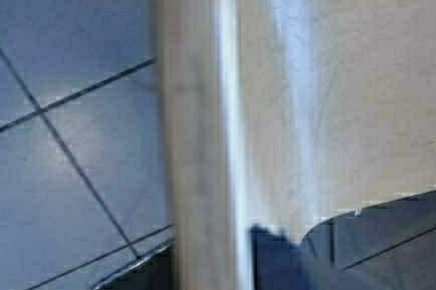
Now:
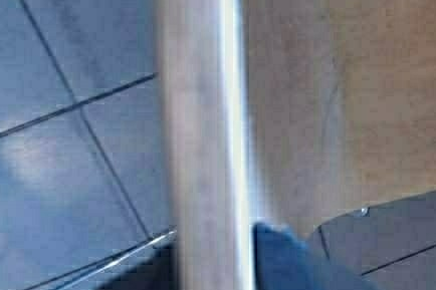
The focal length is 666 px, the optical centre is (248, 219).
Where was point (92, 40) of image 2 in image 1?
out of view
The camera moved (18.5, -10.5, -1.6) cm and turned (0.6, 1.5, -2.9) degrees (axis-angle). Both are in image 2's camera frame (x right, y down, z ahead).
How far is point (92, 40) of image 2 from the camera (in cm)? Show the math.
In image 1: out of view, so can't triangulate
Estimated depth ≈ 86.4 cm
